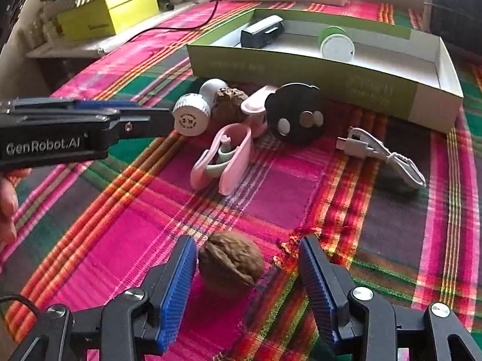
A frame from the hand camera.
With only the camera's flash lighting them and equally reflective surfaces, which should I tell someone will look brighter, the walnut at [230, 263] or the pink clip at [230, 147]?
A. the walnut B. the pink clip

A

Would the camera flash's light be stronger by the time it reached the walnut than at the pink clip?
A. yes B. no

A

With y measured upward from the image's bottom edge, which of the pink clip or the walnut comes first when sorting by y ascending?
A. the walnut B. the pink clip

A

